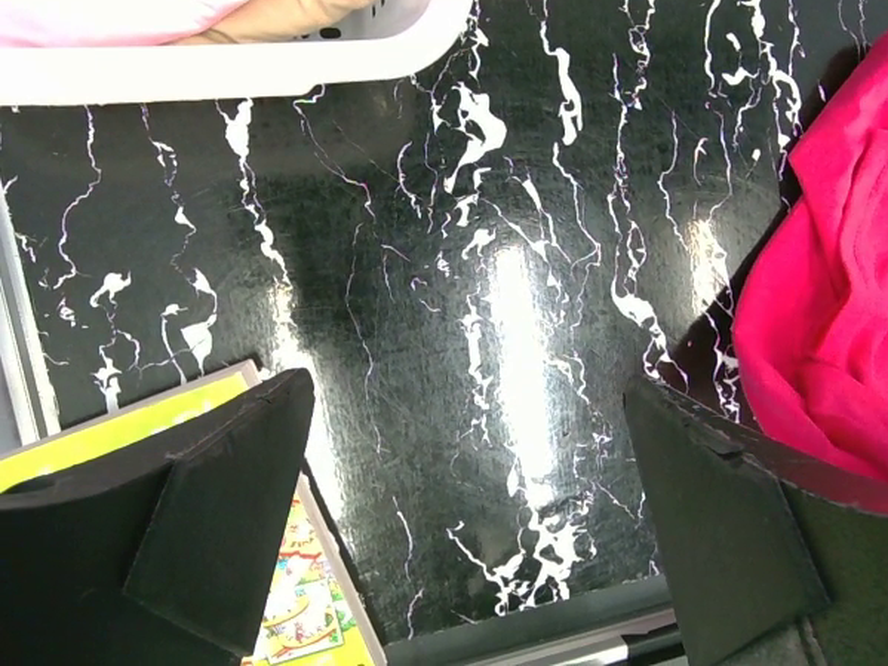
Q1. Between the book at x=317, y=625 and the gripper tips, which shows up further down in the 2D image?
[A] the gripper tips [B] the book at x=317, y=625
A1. B

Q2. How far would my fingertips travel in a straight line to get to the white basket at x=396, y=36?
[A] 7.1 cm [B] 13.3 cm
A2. B

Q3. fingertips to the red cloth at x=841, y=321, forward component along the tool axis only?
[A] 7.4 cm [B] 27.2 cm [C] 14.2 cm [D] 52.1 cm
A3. C

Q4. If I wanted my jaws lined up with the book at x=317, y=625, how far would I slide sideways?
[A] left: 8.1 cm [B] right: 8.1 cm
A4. A

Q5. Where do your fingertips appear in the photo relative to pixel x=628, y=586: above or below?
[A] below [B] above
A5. B

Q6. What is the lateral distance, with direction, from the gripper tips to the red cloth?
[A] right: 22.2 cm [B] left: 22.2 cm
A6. A

